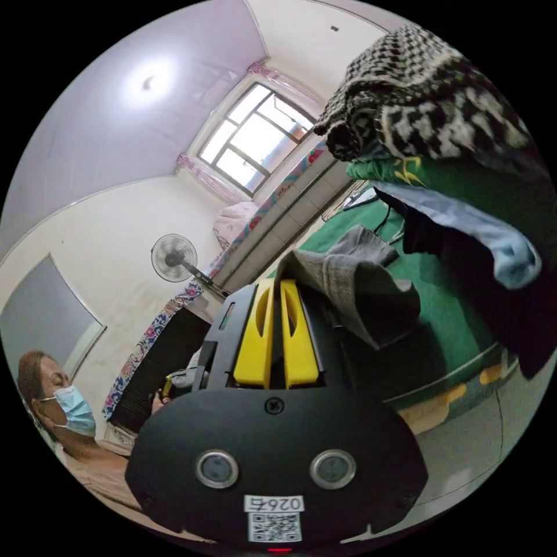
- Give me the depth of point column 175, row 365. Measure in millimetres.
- 1223 mm
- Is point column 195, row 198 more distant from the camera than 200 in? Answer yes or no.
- no
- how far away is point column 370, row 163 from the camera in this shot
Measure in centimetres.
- 22.2 cm
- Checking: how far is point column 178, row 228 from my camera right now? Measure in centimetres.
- 226.4 cm
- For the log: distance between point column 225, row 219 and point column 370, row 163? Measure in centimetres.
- 278.4 cm
